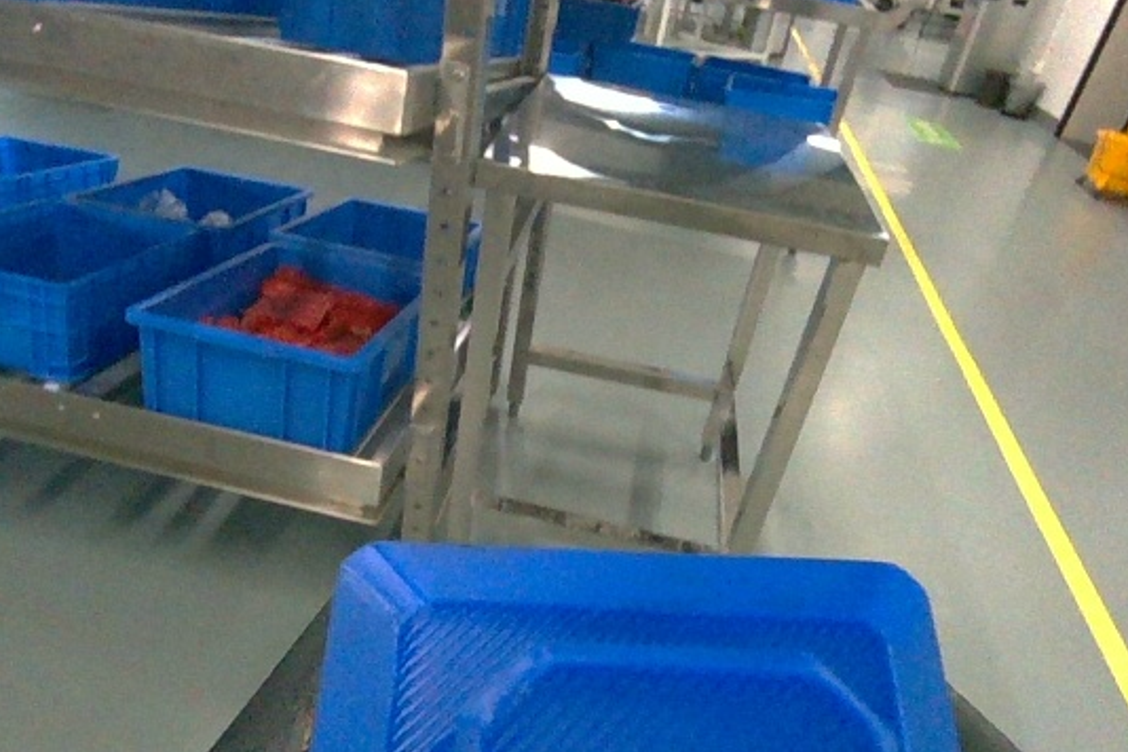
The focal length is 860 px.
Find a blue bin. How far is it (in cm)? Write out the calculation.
Pixel: (546, 717)
Endpoints: (315, 717), (953, 717)
Size in the image = 953 - 315 = 638 px
Physical size ~ 5.0 cm
Distance from the camera = focal length * physical size / size in the image = 860 * 5.0 / 638 = 6.7 cm
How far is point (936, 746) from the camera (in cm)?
6.4
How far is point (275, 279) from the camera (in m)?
1.59
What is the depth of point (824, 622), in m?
0.07
